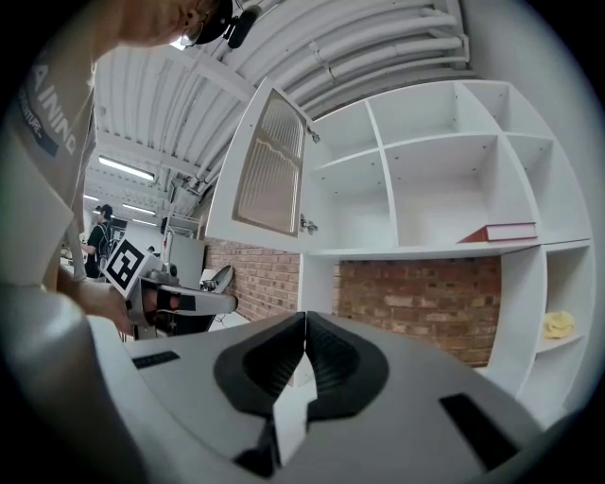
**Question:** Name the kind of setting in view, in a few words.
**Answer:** An indoor workshop or lab space

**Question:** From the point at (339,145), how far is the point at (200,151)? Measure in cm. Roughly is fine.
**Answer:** 242cm.

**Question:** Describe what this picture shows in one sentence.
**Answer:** A fisheye view past a gripper's black fingertips shows a white shelving unit with an open glass-paneled door against a brick wall, with a person close by on the left.

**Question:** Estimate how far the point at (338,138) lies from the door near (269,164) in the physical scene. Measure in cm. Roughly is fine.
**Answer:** 51cm.

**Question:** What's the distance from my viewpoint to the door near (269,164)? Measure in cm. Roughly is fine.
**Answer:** 38cm.

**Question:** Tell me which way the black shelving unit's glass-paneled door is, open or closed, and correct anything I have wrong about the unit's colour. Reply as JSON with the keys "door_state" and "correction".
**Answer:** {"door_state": "open", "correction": "The shelving unit is white, not black."}

